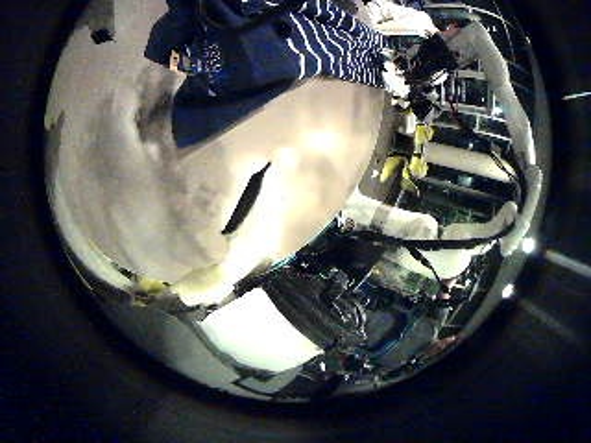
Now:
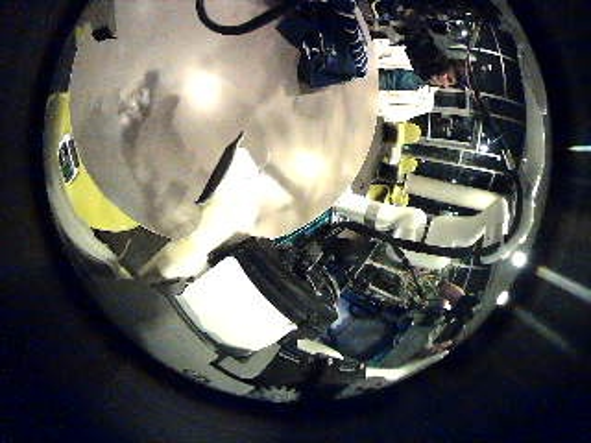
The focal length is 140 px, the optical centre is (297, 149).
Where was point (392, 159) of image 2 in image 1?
[407, 128]
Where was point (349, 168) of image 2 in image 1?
[350, 177]
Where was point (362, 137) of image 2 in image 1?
[366, 135]
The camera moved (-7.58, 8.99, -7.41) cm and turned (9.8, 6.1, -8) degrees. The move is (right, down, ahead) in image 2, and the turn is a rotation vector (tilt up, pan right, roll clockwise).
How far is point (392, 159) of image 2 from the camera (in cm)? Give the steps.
Match in image 1: (407, 128)
Lens distortion: too large to triangulate
Estimated depth ≈ 331.8 cm
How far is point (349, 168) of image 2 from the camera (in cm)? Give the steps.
Match in image 1: (350, 177)
Lens distortion: small
Without the rotation = (350, 177) rotated by (-9.8, -6.1, 8) degrees = (330, 208)
Disparity in y = 208 − 168 = 40 px
Pixels from centre = 208 − 149 = 59 px
Depth = (focal length × move down − pixels from centre × move ahead) / disparity = (140 × 8.99 − 59 × (-7.41)) / 40 = (1258.6 − (-437.19)) / 40 = 1695.79 / 40 = 42.4 cm
